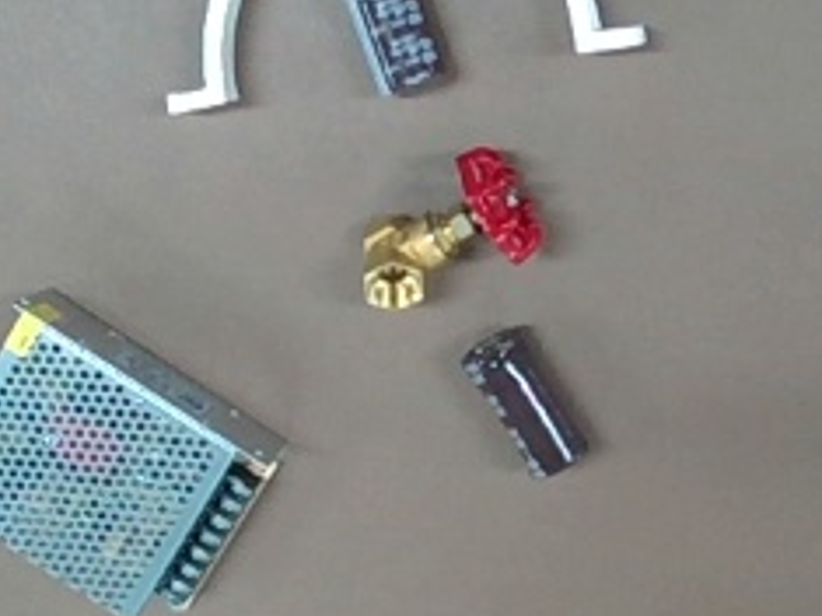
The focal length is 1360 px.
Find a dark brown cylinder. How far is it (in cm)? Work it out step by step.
Position in the image: (529, 404)
Endpoints: (490, 338), (559, 472)
Size in pixels = √((559 − 490)² + (472 − 338)²) = 151 px
True size ≈ 6.4 cm
Depth = focal length × true size ÷ size in pixels = 1360 × 6.4 ÷ 151 = 57.6 cm
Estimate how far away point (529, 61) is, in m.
0.571
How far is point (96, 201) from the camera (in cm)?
60.0
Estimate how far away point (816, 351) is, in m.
0.582
